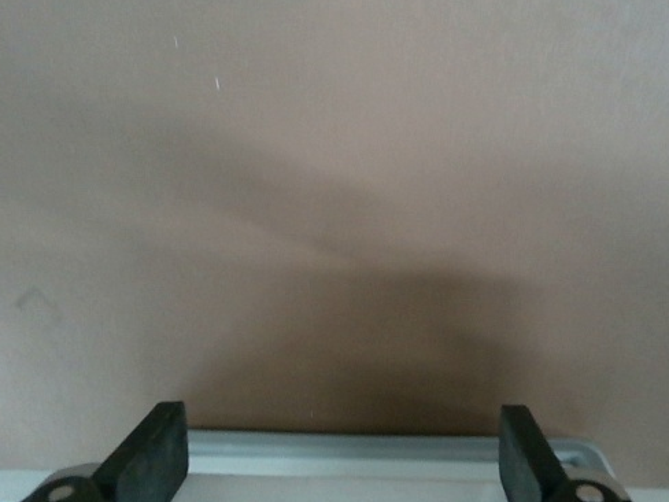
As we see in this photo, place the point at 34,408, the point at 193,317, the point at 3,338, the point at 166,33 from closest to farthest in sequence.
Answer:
the point at 166,33 → the point at 193,317 → the point at 3,338 → the point at 34,408

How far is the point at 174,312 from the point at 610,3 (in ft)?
0.890

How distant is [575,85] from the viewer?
23.3 centimetres

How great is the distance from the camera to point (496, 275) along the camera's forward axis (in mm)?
279

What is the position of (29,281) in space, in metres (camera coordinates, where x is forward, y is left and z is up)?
(0.315, 0.172, -0.017)

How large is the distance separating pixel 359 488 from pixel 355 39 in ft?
0.604

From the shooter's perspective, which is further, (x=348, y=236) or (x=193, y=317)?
(x=193, y=317)

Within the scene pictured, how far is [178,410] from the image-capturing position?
0.150m

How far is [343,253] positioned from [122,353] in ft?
0.495

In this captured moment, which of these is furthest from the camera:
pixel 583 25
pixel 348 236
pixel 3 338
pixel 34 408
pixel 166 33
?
pixel 34 408

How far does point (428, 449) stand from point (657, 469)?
149 mm

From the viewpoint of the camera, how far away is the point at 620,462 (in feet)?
1.069

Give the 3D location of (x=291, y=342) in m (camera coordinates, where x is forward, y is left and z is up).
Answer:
(0.313, 0.024, -0.053)

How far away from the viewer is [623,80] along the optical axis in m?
0.230

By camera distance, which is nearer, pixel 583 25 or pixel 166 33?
pixel 583 25

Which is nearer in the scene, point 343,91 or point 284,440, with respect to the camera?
point 343,91

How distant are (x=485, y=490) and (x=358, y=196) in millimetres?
148

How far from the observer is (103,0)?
0.800ft

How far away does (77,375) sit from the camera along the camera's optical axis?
0.340 m

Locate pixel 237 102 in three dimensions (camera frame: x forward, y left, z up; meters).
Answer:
(0.256, 0.046, 0.071)

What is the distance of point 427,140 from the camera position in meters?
0.253

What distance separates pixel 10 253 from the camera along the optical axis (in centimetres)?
30.8

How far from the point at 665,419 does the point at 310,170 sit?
258mm
